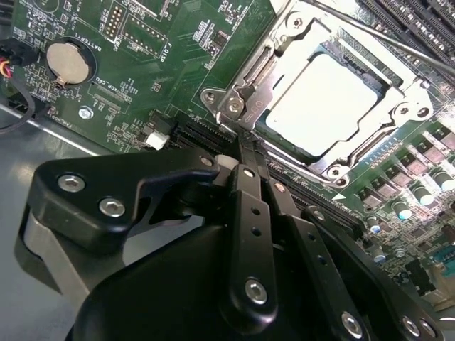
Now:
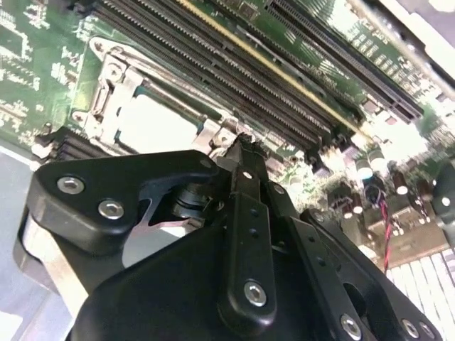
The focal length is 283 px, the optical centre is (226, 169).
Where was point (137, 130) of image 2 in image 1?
[296, 105]
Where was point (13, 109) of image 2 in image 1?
[116, 92]
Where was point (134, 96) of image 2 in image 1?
[309, 57]
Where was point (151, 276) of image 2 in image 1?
on the gripper
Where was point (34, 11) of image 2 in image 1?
out of view
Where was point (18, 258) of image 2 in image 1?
on the gripper
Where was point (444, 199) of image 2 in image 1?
out of view
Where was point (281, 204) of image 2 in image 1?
on the gripper
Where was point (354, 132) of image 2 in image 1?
out of view
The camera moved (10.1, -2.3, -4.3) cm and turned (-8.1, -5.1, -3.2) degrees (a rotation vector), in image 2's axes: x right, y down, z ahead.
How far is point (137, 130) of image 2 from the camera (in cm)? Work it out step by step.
Same point in image 1: (296, 105)
Lens distortion: small
With the camera's turn undone = (296, 105) rotated by (8.1, 5.1, 3.2) degrees = (332, 64)
Shift in x = 332 − 137 = 195 px
Pixels from centre = 332 − 226 = 106 px
Depth = (focal length × move right − pixels from centre × move ahead) ÷ shift = (283 × 10.1 − 106 × (-4.3)) ÷ 195 = (2858.3 − (-455.8)) ÷ 195 = 3314.1 ÷ 195 = 17.0 cm
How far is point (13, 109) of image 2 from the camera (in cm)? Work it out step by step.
Same point in image 1: (116, 92)
Lens distortion: small
With the camera's turn undone = (116, 92) rotated by (8.1, 5.1, 3.2) degrees = (145, 44)
Shift in x = 145 − 13 = 132 px
Pixels from centre = 145 − 226 = -81 px
Depth = (focal length × move right − pixels from centre × move ahead) ÷ shift = (283 × 10.1 − (-81) × (-4.3)) ÷ 132 = (2858.3 − 348.3) ÷ 132 = 2510 ÷ 132 = 19.0 cm
